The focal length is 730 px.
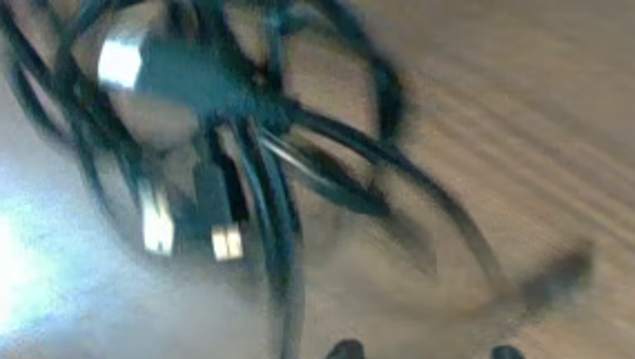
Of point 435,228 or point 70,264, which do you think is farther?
point 70,264

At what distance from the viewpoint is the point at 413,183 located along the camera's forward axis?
410 mm

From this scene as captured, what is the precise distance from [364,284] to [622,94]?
0.179 m

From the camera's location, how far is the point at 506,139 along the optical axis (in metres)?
0.400

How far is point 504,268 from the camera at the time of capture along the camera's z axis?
1.242 feet

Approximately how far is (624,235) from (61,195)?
13.50 inches

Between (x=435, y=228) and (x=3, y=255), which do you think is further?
(x=3, y=255)

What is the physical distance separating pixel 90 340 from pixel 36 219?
9.0 centimetres

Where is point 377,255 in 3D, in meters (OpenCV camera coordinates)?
(0.035, 0.041, 0.405)

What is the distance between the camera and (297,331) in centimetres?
40.7

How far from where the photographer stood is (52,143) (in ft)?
1.647

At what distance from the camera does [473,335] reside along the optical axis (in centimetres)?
37.4

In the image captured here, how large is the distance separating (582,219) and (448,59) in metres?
0.125

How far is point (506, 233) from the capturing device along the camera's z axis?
0.384m

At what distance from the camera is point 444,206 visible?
1.312 ft

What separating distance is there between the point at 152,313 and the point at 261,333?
69 millimetres

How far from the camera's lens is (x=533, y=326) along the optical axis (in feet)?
1.198

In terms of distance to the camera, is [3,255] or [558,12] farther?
[3,255]

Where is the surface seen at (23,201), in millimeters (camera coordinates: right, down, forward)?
(-183, 12, 495)

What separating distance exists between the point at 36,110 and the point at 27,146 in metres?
0.025

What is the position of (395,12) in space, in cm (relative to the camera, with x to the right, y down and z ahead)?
(5.0, -10.6, 45.0)
